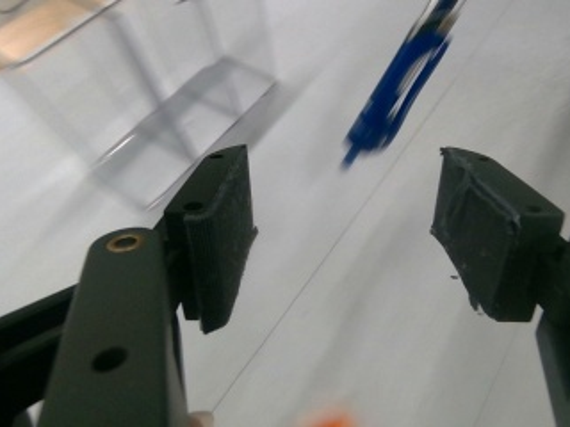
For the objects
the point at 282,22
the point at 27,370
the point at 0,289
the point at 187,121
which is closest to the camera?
the point at 27,370

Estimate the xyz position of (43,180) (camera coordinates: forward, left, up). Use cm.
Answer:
(25.1, 14.8, 2.0)

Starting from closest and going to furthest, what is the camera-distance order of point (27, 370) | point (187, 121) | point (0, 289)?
point (27, 370), point (0, 289), point (187, 121)

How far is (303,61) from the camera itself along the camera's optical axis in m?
0.28

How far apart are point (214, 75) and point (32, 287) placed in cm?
17.3

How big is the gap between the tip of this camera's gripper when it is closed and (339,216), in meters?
0.10

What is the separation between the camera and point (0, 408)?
65 mm

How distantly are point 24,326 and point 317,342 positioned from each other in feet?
0.41

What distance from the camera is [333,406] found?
160 millimetres

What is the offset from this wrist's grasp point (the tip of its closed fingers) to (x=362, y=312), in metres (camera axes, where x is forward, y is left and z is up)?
(0.072, -0.022, -0.051)

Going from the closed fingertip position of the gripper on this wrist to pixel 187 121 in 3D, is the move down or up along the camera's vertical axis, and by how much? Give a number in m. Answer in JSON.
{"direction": "up", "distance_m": 0.056}

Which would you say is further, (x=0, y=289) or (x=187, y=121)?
(x=187, y=121)

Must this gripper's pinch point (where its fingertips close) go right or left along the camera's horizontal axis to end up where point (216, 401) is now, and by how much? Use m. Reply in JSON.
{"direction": "left", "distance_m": 0.044}

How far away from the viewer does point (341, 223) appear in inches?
8.06

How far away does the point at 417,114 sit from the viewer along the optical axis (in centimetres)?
23.7

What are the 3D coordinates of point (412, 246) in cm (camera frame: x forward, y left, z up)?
(19.2, -6.5, -1.7)

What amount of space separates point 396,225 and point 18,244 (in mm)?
209

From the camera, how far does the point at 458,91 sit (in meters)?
0.24

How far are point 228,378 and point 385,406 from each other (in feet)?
0.23

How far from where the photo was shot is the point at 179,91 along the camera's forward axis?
277mm

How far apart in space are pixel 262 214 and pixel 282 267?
0.112 feet

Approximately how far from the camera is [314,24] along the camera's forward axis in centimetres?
29.7

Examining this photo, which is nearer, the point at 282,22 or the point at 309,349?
the point at 309,349

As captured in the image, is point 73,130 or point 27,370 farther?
point 73,130

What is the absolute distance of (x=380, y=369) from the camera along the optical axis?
165 millimetres

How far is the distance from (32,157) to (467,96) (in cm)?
28.3

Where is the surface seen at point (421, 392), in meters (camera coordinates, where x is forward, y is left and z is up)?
(0.158, -0.057, -0.075)
